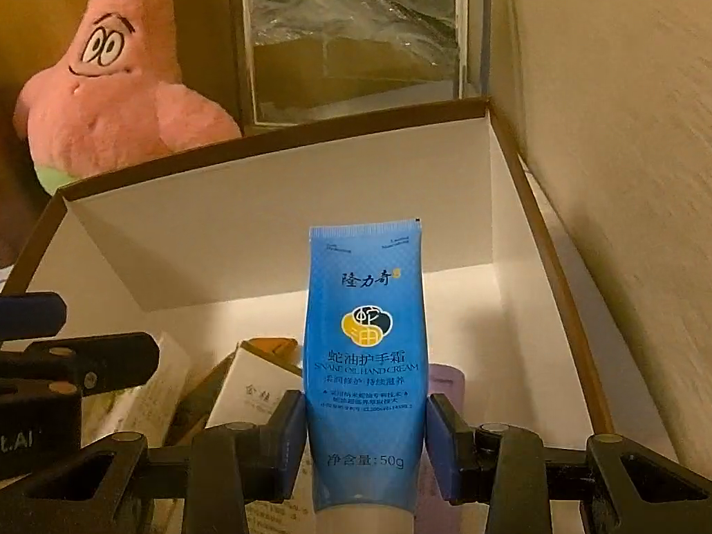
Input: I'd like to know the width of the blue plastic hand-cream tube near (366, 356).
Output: Approx. 3.7 cm
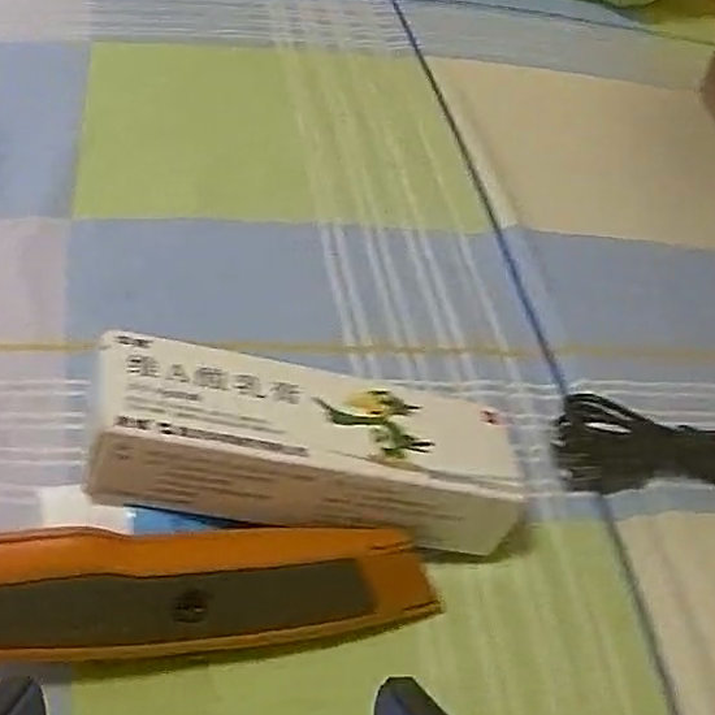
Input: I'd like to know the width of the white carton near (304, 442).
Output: Approx. 4.5 cm
